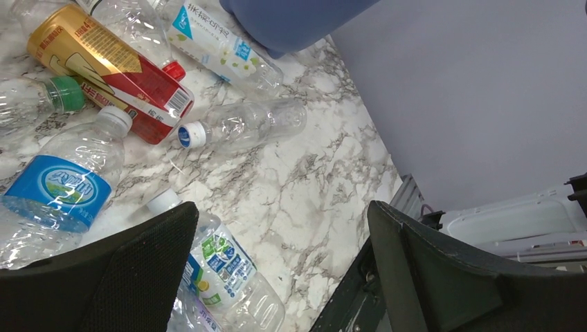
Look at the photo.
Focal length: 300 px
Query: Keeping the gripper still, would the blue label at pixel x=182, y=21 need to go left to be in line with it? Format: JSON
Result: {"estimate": false}
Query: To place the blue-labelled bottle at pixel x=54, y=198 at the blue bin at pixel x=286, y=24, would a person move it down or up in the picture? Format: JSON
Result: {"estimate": "up"}
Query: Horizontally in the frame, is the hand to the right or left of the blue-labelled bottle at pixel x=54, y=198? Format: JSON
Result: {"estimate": "right"}
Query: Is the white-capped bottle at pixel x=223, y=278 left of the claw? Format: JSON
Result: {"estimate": true}
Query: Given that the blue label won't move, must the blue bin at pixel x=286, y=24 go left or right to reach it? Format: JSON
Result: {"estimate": "left"}
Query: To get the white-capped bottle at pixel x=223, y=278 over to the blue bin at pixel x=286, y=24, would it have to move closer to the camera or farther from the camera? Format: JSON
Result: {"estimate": "farther"}
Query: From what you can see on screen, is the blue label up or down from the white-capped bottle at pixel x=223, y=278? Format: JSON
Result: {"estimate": "up"}
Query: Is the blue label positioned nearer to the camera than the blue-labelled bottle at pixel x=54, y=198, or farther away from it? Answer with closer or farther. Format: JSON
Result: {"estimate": "farther"}
